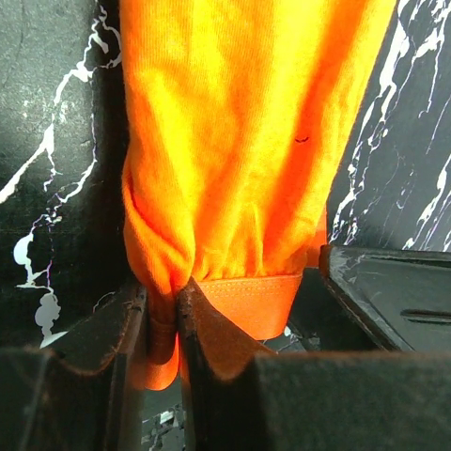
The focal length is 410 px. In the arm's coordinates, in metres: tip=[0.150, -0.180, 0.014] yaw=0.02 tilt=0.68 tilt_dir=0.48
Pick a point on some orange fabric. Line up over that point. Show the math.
Orange fabric: at (248, 69)
Where the gripper would land: (152, 269)
Gap right in the picture ≈ 0.022 m
Gap up in the picture ≈ 0.073 m
Picture right, in the arm's axes = (cos(yaw), sin(yaw)) = (cos(0.02), sin(0.02)) = (1.000, 0.020)
Picture up, in the arm's axes = (-sin(yaw), cos(yaw)) = (-0.020, 1.000)
Move = gap right * picture right + gap up * picture up = 0.022 * (1.000, 0.020) + 0.073 * (-0.020, 1.000) = (0.021, 0.073) m
Goal = tip + move = (0.150, -0.180) + (0.021, 0.073) = (0.171, -0.107) m
Length of the move = sqrt(0.021^2 + 0.073^2) = 0.076 m
Lined up before the move (within 0.02 m)? 0.076 >= 0.02, so no
